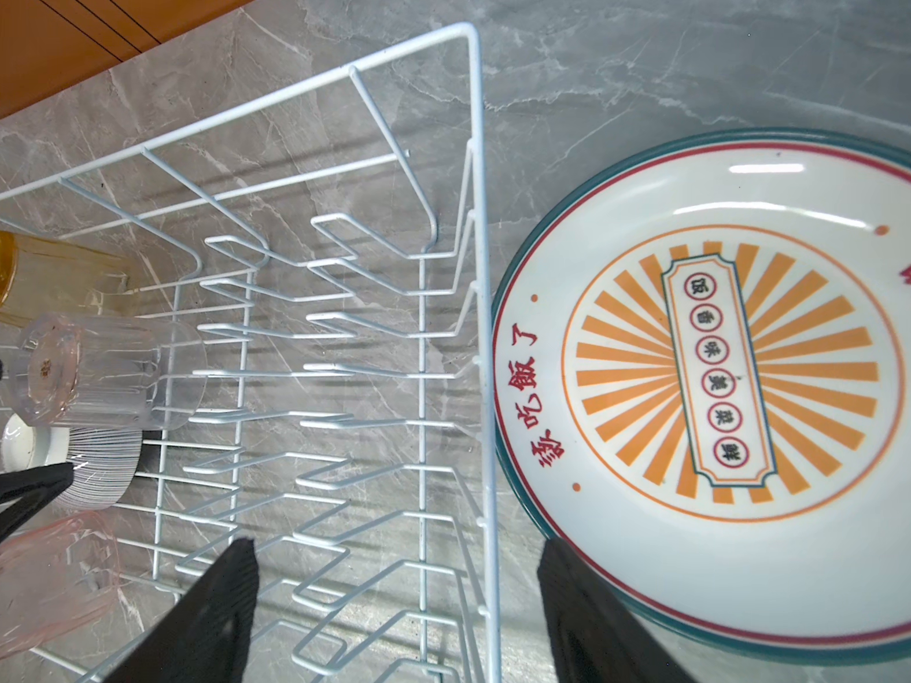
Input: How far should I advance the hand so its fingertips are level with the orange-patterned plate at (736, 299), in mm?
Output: The orange-patterned plate at (736, 299): 103 mm.
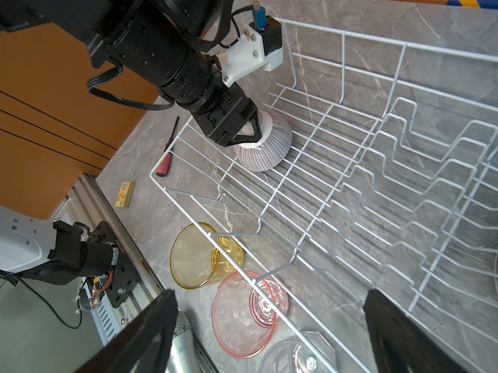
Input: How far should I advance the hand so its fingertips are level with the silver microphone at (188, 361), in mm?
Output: The silver microphone at (188, 361): 103 mm.
